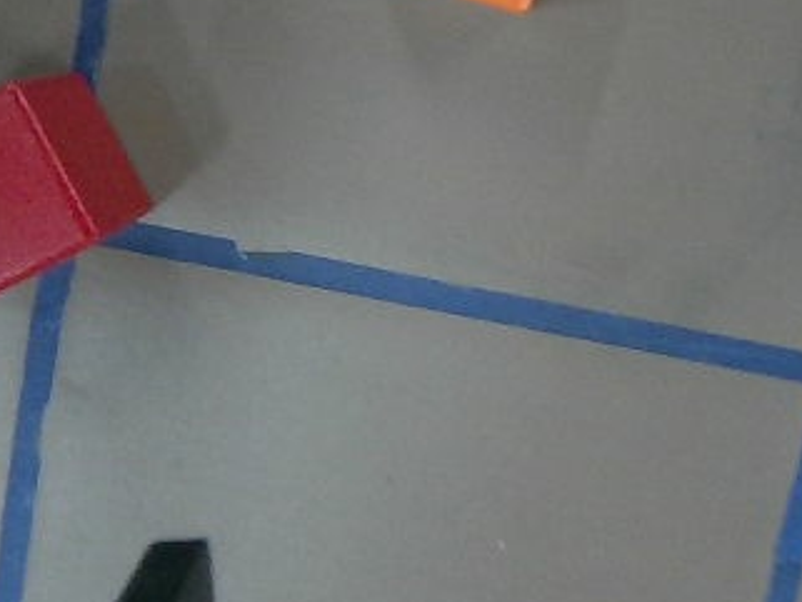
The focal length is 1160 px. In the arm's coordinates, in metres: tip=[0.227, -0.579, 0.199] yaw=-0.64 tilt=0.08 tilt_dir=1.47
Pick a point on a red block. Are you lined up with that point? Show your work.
Red block: at (21, 178)
Spot straight below the gripper: (541, 299)
Error right in the image ≈ -0.139 m
Error up in the image ≈ 0.045 m
Image right, in the arm's axes = (cos(yaw), sin(yaw)) = (cos(-0.64), sin(-0.64)) = (0.802, -0.597)
Image up, in the arm's axes = (-sin(yaw), cos(yaw)) = (0.597, 0.802)
Move = error right × image right + error up × image up = -0.139 × (0.802, -0.597) + 0.045 × (0.597, 0.802) = (-0.085, 0.119) m
Target = tip + move = (0.227, -0.579) + (-0.085, 0.119) = (0.142, -0.460) m
Length of the move = √((-0.085)² + 0.119²) = 0.146 m
Lined up (within 0.02 m)? 0.146 ≥ 0.02, so no
